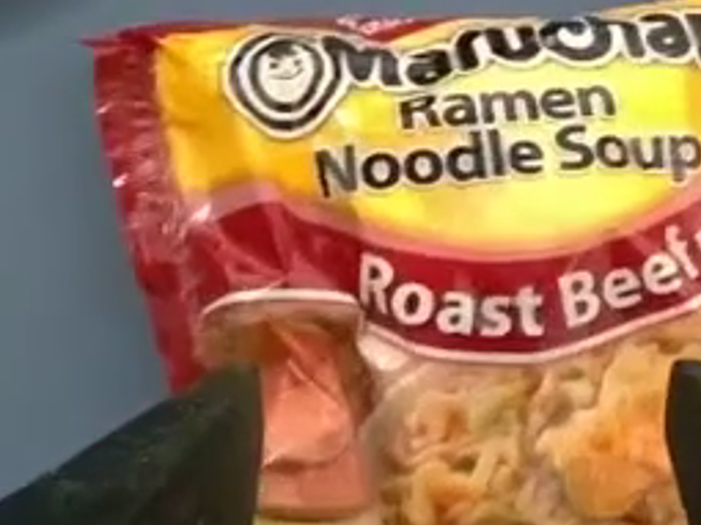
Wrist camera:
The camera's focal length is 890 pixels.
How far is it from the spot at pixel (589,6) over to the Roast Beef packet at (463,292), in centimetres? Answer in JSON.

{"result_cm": 8.6}

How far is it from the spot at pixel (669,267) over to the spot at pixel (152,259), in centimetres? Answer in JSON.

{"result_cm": 8.5}

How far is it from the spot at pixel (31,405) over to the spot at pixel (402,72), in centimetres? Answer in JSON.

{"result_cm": 9.7}

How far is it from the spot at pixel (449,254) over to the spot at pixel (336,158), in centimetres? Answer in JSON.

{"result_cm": 2.4}

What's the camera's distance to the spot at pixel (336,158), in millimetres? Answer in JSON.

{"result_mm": 144}

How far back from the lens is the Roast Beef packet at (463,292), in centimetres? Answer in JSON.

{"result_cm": 14.2}

